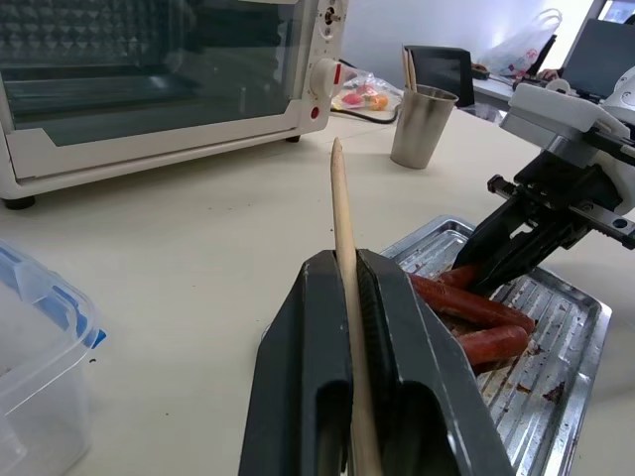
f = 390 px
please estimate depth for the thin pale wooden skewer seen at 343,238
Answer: About 10.4 cm.
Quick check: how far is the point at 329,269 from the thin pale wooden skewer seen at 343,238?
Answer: roughly 2.3 cm
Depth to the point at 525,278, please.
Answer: Around 30.9 cm.
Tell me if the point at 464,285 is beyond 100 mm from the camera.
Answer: Yes.
